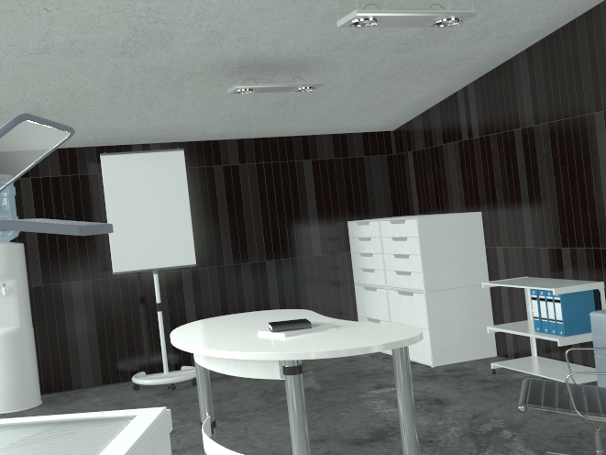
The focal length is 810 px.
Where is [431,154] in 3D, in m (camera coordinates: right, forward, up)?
(1.13, 7.15, 0.64)

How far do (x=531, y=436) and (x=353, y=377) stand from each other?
6.70 feet

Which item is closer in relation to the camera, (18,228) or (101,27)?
(18,228)

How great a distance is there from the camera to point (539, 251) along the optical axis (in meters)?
5.91

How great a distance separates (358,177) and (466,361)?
205cm

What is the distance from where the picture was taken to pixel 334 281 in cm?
749

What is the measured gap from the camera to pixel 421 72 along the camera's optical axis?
19.7 feet

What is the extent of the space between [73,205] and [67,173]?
0.27m

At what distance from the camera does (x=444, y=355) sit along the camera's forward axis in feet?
20.9

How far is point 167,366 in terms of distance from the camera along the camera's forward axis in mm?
6523

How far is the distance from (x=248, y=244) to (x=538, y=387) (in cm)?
386

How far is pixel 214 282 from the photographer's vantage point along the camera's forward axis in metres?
7.08

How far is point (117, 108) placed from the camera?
579 centimetres

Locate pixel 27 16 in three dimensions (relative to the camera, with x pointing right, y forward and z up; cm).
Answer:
(-139, 406, 107)

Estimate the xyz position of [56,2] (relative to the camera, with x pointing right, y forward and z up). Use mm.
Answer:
(-1213, 3958, 1107)

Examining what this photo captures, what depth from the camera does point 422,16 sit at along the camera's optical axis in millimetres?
3630

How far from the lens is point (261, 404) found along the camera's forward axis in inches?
221

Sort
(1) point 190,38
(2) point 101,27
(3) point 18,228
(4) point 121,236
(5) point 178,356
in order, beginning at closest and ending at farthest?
(3) point 18,228
(2) point 101,27
(1) point 190,38
(4) point 121,236
(5) point 178,356

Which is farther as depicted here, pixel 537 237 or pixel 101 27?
pixel 537 237

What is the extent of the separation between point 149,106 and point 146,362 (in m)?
2.26

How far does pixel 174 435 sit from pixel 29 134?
3.95m

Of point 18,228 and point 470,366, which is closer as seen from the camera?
point 18,228

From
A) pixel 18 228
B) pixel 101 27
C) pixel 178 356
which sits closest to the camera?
pixel 18 228
